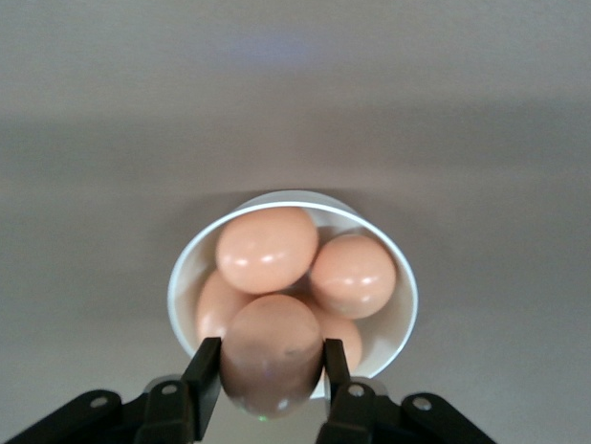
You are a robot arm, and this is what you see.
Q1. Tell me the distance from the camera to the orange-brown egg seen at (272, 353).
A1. 0.139 metres

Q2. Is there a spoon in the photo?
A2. No, there is no spoon in view.

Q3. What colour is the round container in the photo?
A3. White

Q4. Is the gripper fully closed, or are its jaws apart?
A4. The gripper's jaws are apart, partly open around an object.

